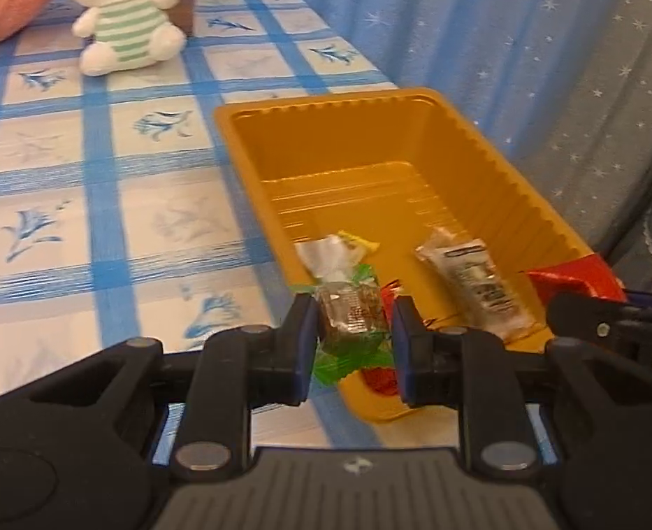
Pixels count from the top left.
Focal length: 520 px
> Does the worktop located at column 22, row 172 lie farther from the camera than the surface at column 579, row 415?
Yes.
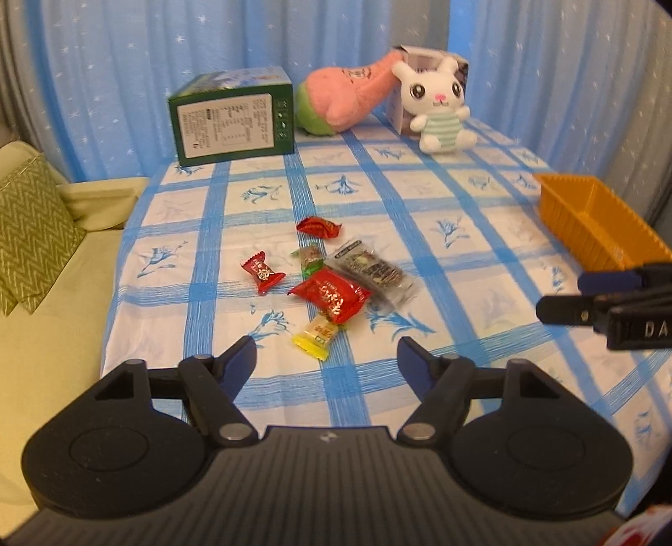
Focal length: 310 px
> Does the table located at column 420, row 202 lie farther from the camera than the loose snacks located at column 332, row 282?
Yes.
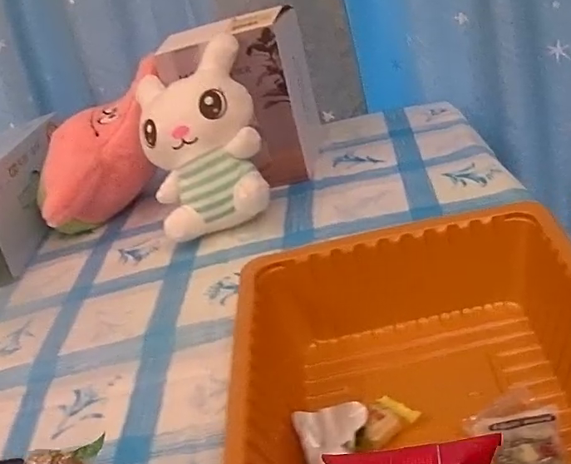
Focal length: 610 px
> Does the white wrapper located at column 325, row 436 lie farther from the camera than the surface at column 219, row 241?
No.
